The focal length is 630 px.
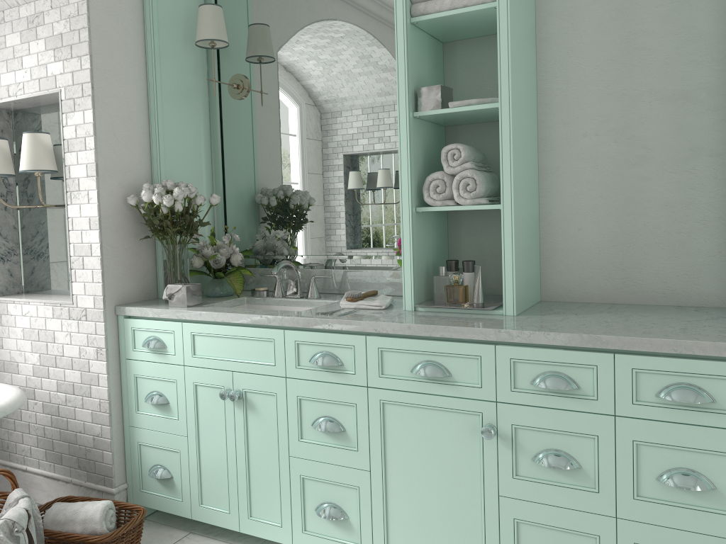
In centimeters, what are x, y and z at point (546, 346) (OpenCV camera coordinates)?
(65, 36, 224)

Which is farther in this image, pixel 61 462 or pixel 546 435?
pixel 61 462

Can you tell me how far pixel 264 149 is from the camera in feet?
11.9

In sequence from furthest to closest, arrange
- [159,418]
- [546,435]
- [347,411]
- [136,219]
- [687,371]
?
[136,219]
[159,418]
[347,411]
[546,435]
[687,371]

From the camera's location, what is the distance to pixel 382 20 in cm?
321

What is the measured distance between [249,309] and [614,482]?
1.68m

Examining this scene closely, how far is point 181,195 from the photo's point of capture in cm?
316

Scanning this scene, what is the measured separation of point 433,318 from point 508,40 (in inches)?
45.1

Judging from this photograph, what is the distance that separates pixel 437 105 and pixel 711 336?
137cm

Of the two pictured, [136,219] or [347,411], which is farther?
[136,219]

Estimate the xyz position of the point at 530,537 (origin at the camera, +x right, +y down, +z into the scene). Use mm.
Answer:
(608, 1058, 2278)

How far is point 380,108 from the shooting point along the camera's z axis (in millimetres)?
3246

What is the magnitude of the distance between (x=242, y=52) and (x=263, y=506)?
8.06 ft

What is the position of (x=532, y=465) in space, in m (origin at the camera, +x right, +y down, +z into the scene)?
(0.61, 0.79, 2.26)

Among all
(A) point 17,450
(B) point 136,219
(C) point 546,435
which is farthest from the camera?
(A) point 17,450

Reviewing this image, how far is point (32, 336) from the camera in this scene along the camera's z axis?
3.46 metres

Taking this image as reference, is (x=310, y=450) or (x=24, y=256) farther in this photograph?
(x=24, y=256)

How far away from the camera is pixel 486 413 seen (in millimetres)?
2320

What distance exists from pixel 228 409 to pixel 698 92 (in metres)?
2.45

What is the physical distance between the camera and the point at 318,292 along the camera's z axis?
329 cm

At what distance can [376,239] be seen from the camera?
3304 mm

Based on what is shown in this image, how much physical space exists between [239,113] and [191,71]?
0.37 metres

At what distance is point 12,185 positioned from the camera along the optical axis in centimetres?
372
